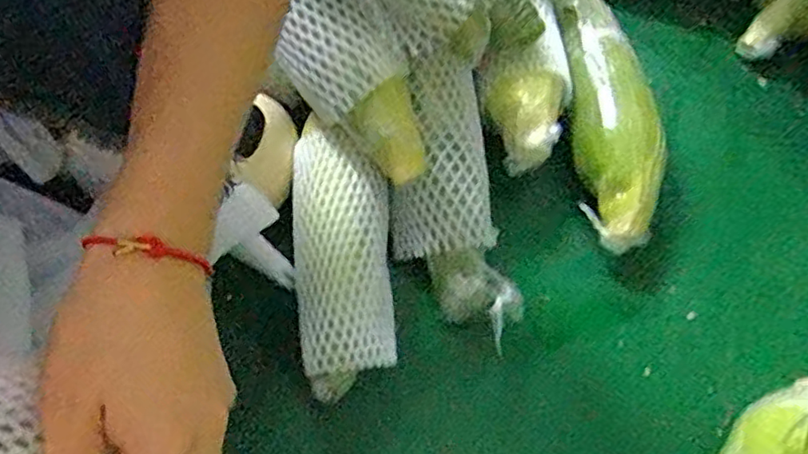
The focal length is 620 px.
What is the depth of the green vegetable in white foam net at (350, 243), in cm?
44.2
